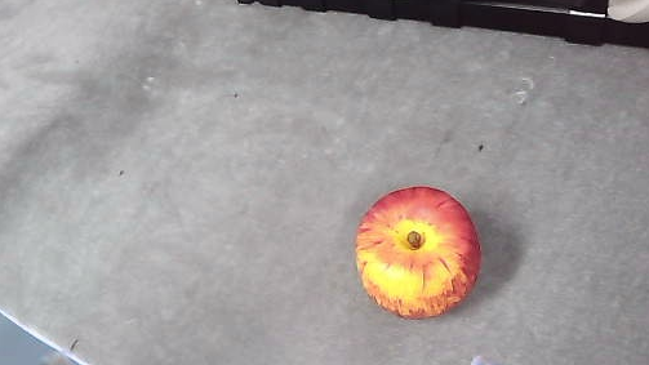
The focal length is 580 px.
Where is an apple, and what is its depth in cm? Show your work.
Location: (418, 252)
Endpoints: (405, 189), (430, 317)
Span in pixels = √((430 - 405)² + (317 - 189)²) = 130 px
Physical span ≈ 7.2 cm
Distance = focal length · physical span / span in pixels = 580 · 7.2 / 130 = 32.1 cm
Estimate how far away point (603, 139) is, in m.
0.365
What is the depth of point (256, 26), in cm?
53.4
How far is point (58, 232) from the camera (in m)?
0.509
